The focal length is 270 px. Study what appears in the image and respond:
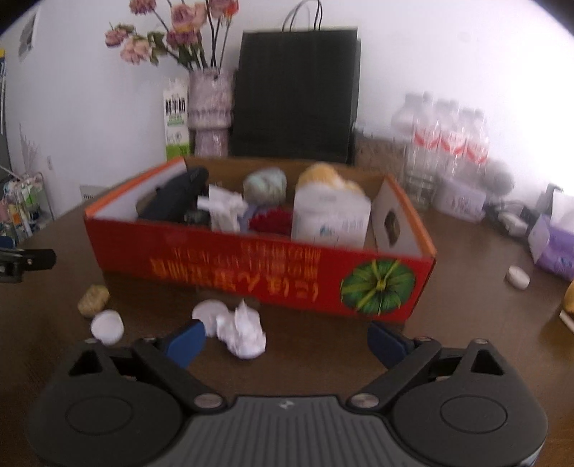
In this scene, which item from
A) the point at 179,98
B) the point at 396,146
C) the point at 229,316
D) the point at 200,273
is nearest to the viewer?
the point at 229,316

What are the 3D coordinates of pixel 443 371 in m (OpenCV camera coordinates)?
(0.054, 0.039, 0.075)

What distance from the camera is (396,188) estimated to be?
0.307 m

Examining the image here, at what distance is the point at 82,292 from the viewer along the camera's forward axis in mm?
221

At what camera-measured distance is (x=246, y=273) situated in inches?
8.25

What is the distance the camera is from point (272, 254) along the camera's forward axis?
0.194 metres

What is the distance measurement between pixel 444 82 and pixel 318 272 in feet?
1.829

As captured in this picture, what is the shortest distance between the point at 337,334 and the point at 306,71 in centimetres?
47.7

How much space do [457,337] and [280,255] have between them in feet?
0.587

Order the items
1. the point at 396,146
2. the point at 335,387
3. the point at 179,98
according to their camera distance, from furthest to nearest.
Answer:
the point at 179,98, the point at 396,146, the point at 335,387

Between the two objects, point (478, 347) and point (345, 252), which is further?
point (345, 252)

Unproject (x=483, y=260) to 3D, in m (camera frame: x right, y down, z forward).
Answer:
(0.287, 0.002, 0.316)

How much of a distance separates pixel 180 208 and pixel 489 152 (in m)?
0.626

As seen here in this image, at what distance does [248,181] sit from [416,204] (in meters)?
0.312

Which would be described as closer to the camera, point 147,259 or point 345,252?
point 345,252

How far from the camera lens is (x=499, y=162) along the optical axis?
43.2 cm

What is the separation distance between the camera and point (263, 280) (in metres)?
0.211

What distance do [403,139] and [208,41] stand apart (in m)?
0.496

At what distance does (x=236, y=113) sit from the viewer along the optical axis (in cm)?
51.5

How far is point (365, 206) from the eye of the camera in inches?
8.49

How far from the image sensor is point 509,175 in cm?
41.3

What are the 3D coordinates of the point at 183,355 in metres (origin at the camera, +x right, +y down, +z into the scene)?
(-0.043, 0.040, 0.099)

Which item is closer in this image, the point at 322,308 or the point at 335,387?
the point at 335,387
